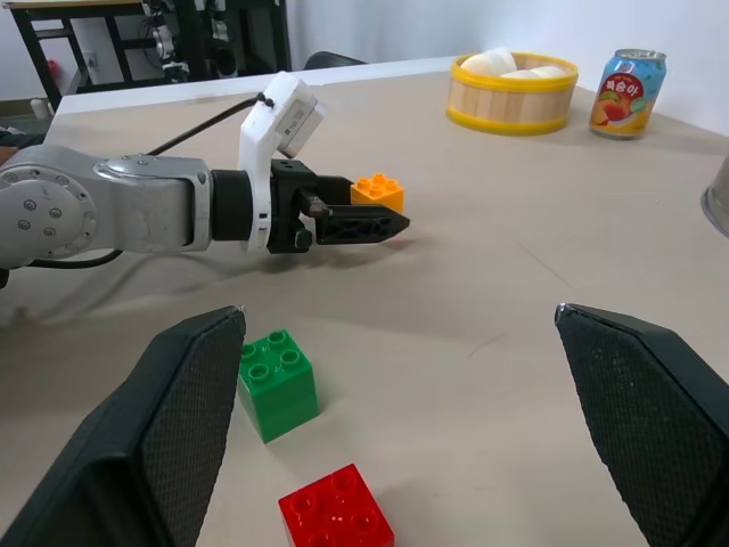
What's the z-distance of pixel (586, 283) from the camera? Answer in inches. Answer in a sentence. The range from the camera to pixel (586, 283) is 12.7 in.
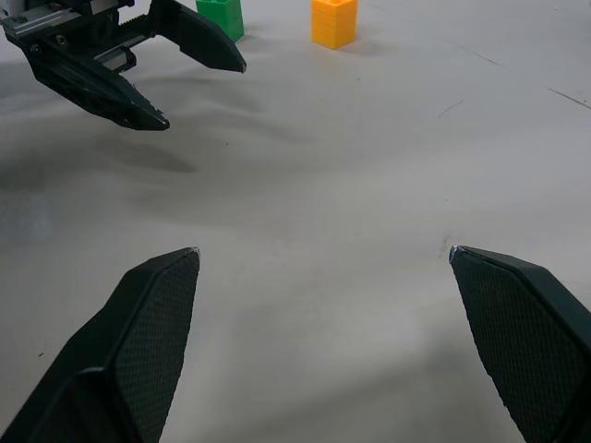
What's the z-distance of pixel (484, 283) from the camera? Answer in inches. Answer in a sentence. The range from the camera to pixel (484, 283) is 3.3 in.
